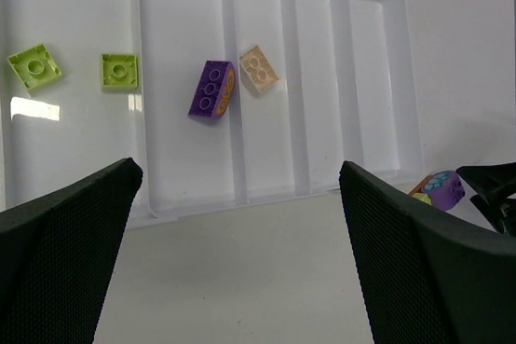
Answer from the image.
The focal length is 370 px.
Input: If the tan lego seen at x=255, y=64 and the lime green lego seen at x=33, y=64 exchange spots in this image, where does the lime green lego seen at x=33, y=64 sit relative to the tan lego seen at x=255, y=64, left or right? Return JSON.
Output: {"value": "right"}
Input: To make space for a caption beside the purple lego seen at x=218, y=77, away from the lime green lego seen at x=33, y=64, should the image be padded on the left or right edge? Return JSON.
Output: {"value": "right"}
